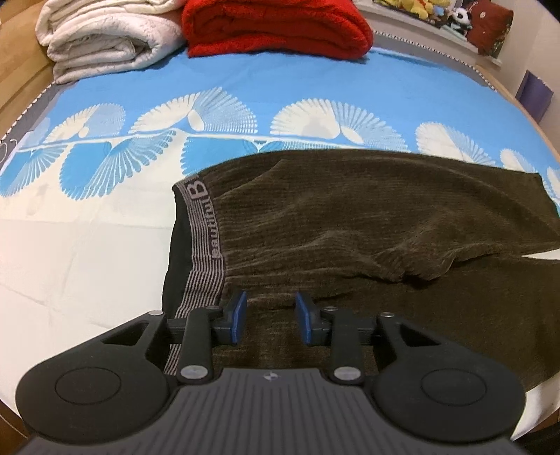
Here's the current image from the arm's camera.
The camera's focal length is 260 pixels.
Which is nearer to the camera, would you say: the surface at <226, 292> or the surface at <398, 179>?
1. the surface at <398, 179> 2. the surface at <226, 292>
2
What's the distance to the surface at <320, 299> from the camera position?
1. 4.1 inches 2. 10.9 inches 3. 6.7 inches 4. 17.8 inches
2
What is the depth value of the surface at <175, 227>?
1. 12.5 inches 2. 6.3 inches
1
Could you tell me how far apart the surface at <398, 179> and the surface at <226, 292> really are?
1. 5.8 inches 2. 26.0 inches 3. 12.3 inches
3
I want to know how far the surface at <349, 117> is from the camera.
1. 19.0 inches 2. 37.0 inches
1
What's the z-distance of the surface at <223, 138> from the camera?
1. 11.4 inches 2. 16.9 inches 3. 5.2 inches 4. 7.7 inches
2
